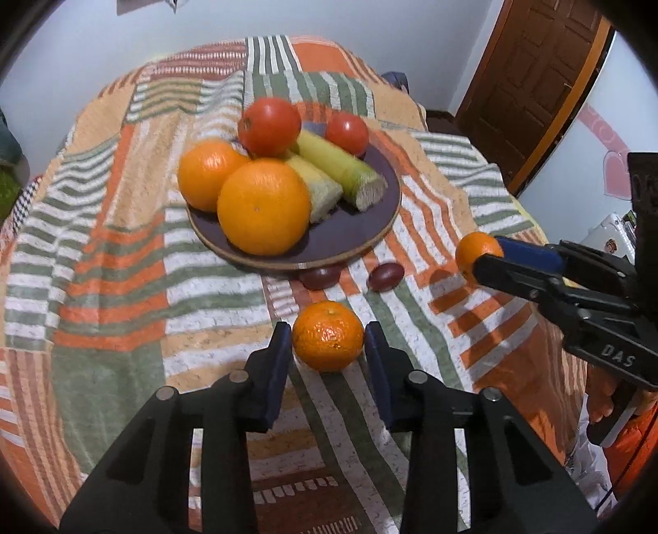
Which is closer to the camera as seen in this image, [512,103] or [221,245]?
[221,245]

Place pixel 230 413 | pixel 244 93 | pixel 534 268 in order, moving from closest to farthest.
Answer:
1. pixel 230 413
2. pixel 534 268
3. pixel 244 93

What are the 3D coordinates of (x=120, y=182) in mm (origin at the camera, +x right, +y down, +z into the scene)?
(-224, -89, 190)

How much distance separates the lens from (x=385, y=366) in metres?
0.085

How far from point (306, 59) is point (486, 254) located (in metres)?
0.502

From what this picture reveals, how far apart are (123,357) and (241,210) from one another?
14.3 centimetres

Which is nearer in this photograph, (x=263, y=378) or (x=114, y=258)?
(x=263, y=378)

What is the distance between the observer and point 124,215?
0.183 metres

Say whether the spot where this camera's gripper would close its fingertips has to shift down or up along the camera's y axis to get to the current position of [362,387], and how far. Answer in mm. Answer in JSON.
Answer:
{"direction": "down", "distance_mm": 39}

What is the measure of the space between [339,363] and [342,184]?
0.139 meters

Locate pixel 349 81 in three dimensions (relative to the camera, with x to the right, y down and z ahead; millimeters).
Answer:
(35, -324, 360)

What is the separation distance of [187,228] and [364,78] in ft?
1.501

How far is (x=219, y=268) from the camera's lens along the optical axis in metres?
0.173

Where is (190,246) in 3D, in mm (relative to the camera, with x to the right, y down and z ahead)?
(-108, -14, 174)

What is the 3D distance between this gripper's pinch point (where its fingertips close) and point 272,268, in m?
0.063

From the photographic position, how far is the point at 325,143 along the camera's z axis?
212mm

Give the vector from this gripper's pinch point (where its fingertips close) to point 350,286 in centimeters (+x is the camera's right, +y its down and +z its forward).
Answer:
(1.5, -1.9, 5.4)

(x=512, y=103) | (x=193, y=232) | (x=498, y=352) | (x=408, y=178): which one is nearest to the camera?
(x=498, y=352)

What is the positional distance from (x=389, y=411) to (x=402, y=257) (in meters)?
0.143

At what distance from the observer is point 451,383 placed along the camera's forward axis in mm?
142

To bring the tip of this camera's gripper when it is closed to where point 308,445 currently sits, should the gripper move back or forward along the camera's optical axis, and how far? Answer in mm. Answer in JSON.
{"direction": "back", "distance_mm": 20}

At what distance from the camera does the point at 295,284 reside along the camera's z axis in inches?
7.17

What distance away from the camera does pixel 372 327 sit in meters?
0.113

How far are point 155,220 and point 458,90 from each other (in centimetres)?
235.5

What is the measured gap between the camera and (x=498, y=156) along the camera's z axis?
154.2cm

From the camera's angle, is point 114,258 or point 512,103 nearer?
point 114,258

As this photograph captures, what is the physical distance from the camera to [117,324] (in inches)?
5.59
